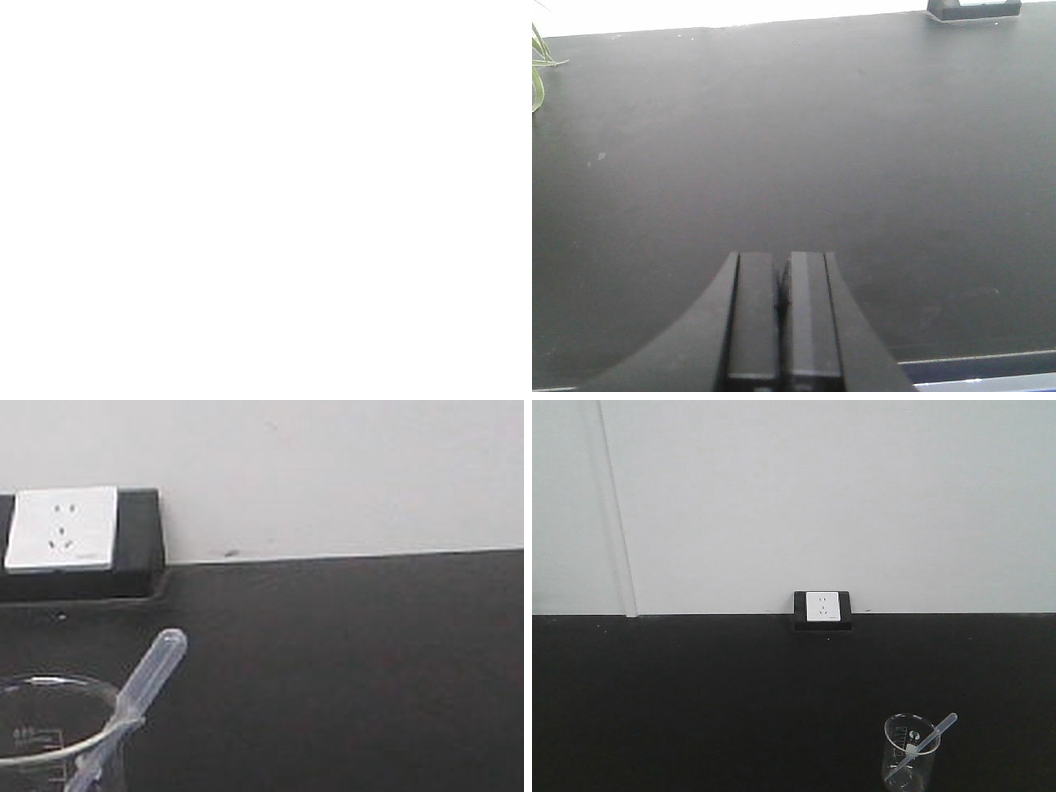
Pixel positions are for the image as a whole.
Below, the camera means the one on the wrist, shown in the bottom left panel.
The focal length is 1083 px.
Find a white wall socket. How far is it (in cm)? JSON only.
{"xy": [58, 530], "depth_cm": 86.0}
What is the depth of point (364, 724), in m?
0.59
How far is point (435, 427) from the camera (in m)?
0.86
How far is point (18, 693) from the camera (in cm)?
42.3
